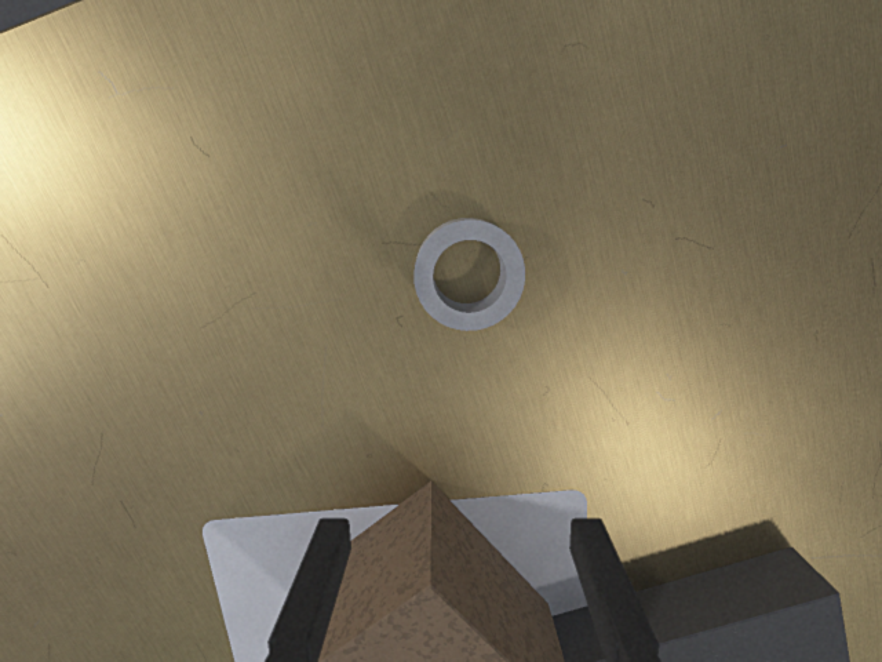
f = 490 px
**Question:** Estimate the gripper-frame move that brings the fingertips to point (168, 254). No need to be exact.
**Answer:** Left by 134 mm / up by 68 mm / forward by 103 mm

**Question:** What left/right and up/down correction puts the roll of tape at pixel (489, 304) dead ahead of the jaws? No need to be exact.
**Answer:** Right by 14 mm / up by 48 mm

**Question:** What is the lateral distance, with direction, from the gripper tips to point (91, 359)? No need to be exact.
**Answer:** Left by 179 mm

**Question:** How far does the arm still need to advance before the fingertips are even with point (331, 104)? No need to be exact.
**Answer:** 106 mm

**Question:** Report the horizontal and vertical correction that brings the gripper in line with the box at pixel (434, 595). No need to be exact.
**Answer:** Left by 9 mm / down by 56 mm

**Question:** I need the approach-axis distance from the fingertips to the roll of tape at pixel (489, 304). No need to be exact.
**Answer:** 95 mm

